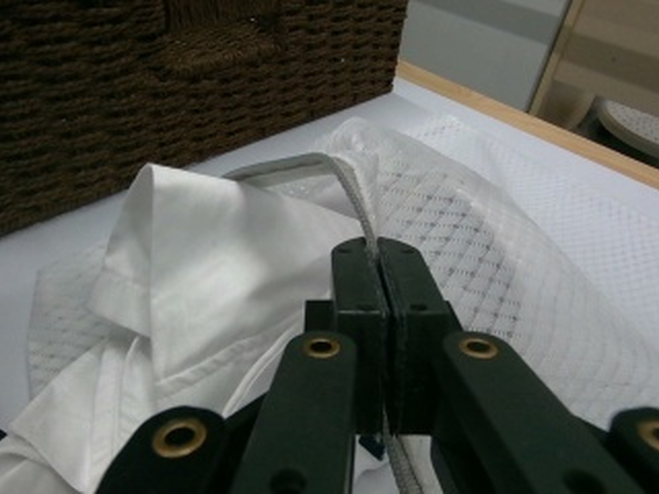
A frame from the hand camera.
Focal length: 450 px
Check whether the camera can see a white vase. no
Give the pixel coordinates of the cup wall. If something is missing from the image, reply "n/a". n/a
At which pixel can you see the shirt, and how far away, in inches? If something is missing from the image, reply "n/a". [206, 268], 5.9 inches
